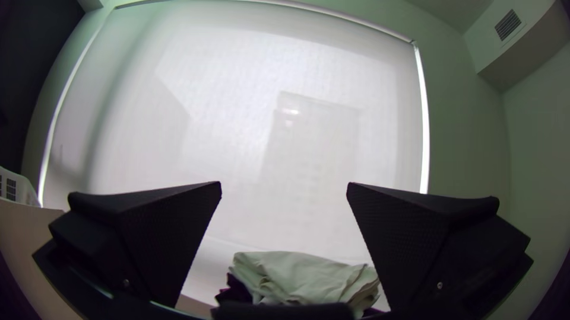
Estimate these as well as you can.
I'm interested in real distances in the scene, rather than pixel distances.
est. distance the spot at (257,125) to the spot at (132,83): 61 cm
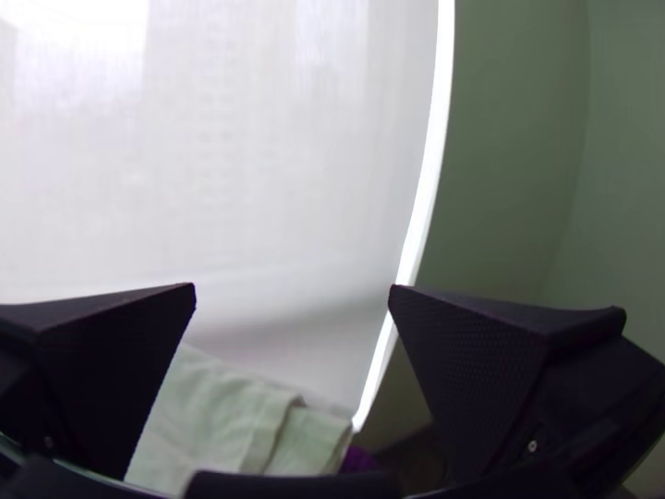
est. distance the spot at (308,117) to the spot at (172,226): 23 cm
